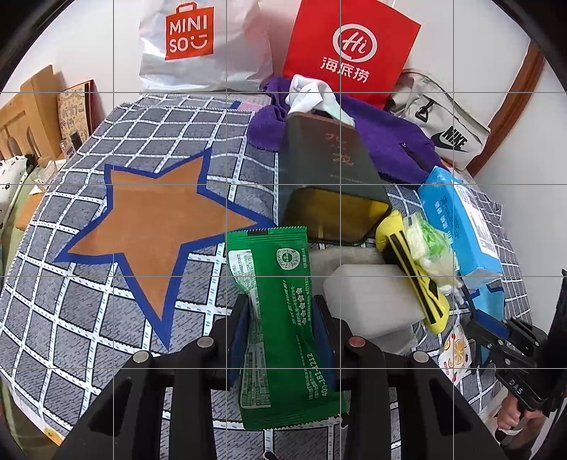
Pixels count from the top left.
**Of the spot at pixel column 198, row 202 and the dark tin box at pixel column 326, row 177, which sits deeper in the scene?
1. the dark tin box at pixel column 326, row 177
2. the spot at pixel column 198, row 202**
2

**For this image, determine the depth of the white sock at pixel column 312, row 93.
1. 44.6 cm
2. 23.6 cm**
2

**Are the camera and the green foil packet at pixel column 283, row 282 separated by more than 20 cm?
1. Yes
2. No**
2

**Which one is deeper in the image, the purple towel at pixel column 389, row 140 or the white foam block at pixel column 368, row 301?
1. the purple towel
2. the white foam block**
1

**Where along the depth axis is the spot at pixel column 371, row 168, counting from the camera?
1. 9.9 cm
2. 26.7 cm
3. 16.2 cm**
3

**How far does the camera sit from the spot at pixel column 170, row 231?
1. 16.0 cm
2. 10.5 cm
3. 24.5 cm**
1

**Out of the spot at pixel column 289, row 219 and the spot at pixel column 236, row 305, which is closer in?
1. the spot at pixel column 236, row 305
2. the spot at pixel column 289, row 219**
1

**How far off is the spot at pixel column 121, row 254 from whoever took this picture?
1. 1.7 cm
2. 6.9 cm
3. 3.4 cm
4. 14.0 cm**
4

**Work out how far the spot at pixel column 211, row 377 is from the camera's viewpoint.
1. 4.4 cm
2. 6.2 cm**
2

